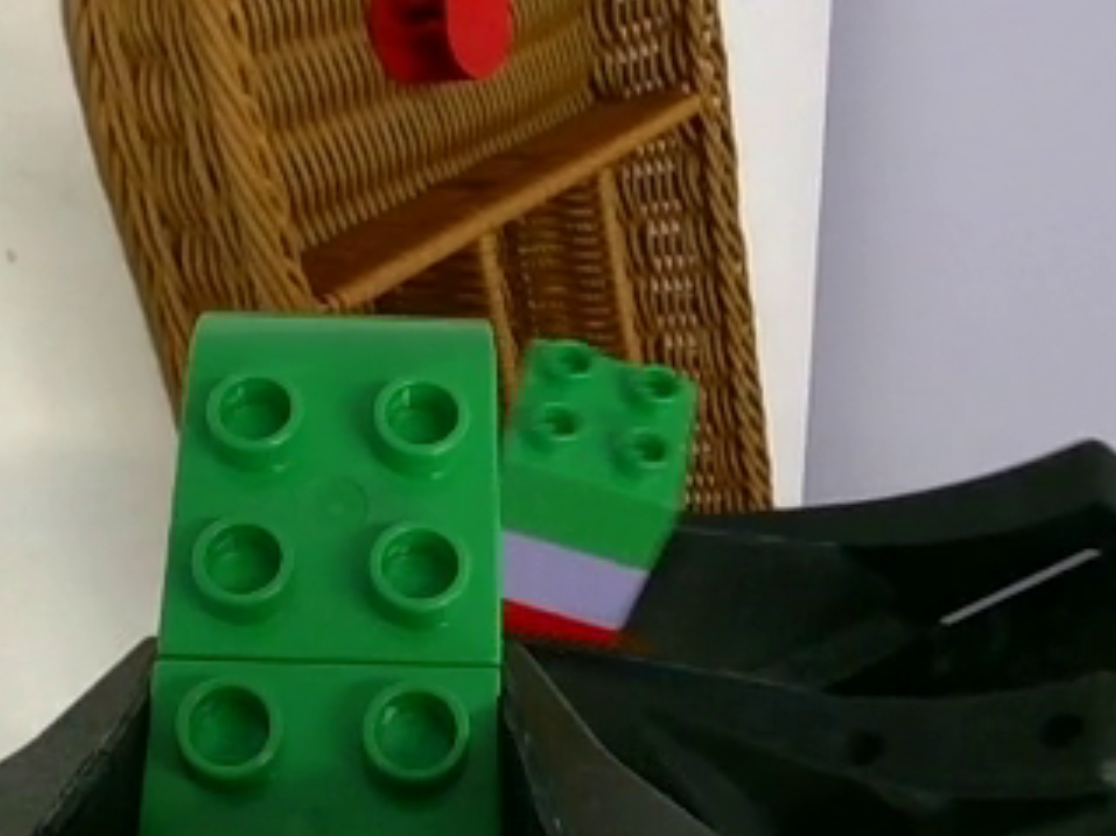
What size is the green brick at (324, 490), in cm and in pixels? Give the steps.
Physical size: about 3.1 cm
Edges: (179, 486), (498, 495)
Apparent size = sqrt((498 - 179)^2 + (495 - 486)^2) = 319 px
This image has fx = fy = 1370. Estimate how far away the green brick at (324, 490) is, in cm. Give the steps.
Depth = focal length * physical size / apparent size = 1370 * 3.1 / 319 = 13.3 cm
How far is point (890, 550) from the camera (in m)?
0.27
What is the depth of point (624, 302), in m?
0.53
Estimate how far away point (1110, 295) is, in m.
0.78
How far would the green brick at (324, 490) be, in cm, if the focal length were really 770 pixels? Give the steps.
Depth = focal length * physical size / apparent size = 770 * 3.1 / 319 = 7.5 cm
